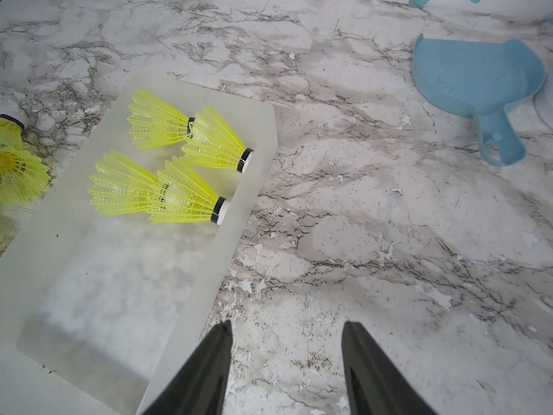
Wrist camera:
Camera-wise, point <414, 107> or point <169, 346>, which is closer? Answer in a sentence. Comparing point <414, 107> with point <169, 346>, the nearer to the camera is point <169, 346>.
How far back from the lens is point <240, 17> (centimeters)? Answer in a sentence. In this image, the depth of point <240, 17> is roughly 36.7cm.
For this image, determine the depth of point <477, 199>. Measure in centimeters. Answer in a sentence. The z-distance from the camera to point <477, 199> is 23.5cm.
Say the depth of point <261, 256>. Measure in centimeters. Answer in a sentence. The distance from the camera to point <261, 256> is 23.4cm.
